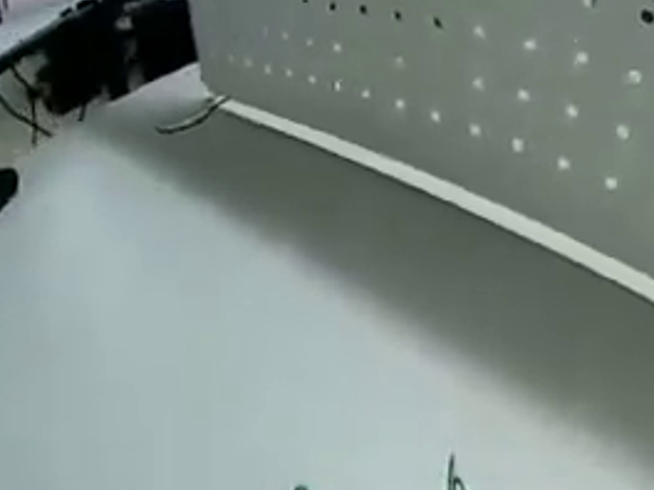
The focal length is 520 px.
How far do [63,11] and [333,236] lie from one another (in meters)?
0.521

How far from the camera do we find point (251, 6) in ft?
1.141

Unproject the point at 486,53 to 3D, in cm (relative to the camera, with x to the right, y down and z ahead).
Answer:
(6.9, -9.2, 22.5)

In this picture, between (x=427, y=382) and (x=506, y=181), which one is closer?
(x=427, y=382)

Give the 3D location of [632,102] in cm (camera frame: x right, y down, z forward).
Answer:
(11.8, -6.2, 17.9)

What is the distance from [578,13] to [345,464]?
197 millimetres

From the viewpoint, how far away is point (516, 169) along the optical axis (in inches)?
9.62

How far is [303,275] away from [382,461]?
0.360ft

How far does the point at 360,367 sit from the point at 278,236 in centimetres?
10.5

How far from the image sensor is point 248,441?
0.625ft

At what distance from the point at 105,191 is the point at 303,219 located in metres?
0.177

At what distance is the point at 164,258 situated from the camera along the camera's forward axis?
292mm

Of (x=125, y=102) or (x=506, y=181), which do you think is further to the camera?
(x=125, y=102)

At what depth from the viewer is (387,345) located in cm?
21.7

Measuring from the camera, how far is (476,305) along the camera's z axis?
0.227m

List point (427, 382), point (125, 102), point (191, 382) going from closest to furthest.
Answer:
point (427, 382) → point (191, 382) → point (125, 102)

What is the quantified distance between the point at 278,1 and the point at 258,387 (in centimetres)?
24.8

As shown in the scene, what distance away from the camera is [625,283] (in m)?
0.221

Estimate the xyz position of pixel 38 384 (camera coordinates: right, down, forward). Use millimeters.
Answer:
(-152, 62, 234)

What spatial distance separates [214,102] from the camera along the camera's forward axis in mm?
466

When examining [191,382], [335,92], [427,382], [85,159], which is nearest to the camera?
[427,382]

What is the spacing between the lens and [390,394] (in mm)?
196

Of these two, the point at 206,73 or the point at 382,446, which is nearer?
the point at 382,446
